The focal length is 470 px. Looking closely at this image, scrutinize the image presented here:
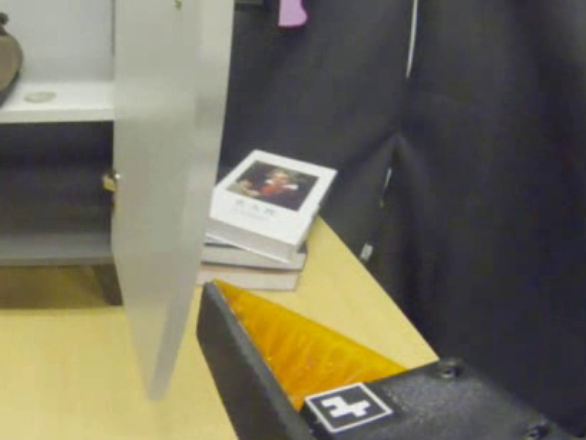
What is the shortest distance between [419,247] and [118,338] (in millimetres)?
910

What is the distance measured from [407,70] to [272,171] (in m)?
0.578

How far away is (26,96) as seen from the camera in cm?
40.1

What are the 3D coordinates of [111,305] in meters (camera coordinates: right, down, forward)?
(-0.237, 0.142, 0.591)

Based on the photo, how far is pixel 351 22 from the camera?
3.279 feet

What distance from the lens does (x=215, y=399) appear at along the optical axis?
1.683 ft

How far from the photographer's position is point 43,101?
0.397m

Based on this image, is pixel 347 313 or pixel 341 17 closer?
pixel 347 313

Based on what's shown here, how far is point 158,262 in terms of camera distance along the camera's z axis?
0.297 meters

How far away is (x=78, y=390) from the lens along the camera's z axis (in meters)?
0.464

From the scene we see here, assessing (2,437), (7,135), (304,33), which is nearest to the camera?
(2,437)

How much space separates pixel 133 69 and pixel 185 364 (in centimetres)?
40.9

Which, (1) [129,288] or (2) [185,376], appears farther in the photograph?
(2) [185,376]

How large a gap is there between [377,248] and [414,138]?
405mm

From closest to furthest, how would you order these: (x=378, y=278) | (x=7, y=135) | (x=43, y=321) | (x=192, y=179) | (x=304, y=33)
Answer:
1. (x=192, y=179)
2. (x=43, y=321)
3. (x=7, y=135)
4. (x=304, y=33)
5. (x=378, y=278)

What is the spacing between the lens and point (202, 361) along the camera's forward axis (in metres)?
0.555

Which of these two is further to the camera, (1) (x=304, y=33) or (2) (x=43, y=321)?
(1) (x=304, y=33)

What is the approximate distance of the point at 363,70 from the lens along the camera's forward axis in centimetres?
108.1

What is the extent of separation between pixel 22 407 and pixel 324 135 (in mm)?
947

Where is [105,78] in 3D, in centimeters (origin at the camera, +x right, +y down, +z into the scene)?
(-22.6, -19.8, 50.0)

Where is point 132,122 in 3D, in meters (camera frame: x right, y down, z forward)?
(-0.128, -0.089, 0.342)

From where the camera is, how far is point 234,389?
12.1cm

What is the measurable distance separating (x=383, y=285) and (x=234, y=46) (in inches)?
36.00
